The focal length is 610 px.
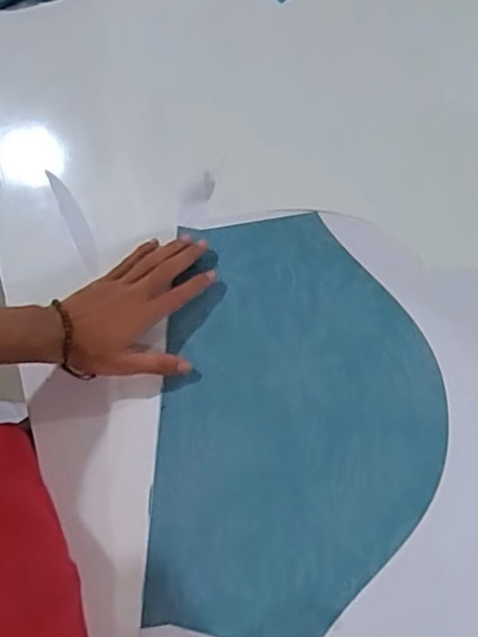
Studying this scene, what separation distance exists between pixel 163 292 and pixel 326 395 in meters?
0.19

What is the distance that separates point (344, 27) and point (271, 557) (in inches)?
24.93

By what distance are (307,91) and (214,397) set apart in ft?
1.50

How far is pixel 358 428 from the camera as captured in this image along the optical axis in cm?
60.7

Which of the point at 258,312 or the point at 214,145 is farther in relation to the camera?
the point at 214,145

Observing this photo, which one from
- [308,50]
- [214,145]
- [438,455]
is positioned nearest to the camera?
[438,455]

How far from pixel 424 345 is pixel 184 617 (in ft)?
1.12

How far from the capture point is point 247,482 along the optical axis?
0.61m

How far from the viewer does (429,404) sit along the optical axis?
610 mm

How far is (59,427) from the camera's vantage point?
62.7cm

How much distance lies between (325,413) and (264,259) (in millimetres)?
172

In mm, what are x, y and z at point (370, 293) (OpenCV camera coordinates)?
(139, -27, 637)

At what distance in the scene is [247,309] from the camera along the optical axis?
2.129 feet

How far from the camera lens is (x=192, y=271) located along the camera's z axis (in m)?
0.63

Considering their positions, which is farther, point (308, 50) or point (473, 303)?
point (308, 50)

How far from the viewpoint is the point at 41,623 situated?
0.46 metres

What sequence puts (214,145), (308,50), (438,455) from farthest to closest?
1. (214,145)
2. (308,50)
3. (438,455)

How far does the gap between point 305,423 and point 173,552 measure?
17.0 centimetres

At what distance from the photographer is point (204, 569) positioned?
0.60 m

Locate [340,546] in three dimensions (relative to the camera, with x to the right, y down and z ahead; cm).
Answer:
(9.7, 21.3, 59.0)

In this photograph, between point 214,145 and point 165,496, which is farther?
point 214,145

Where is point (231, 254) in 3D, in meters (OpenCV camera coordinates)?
(-0.007, -0.069, 0.656)

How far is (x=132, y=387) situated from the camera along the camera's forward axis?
2.080 feet
